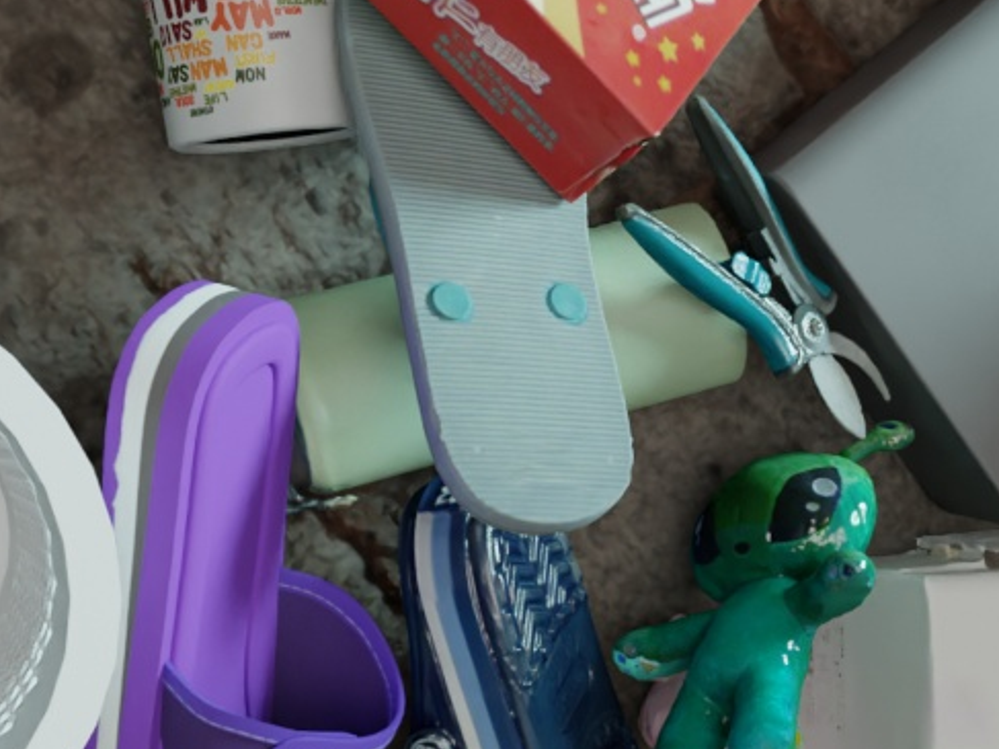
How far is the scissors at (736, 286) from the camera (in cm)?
72.8
